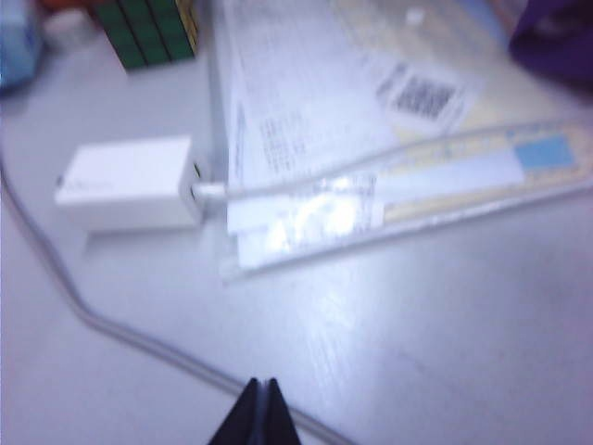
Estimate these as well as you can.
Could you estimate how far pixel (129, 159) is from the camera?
223 millimeters.
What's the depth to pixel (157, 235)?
228 millimeters.
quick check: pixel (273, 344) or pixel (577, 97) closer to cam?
Pixel (273, 344).
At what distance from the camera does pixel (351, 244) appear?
201 millimeters.
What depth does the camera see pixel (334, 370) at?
170 millimeters.
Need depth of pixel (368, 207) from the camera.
207 millimeters.
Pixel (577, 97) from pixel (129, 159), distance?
241 millimeters.
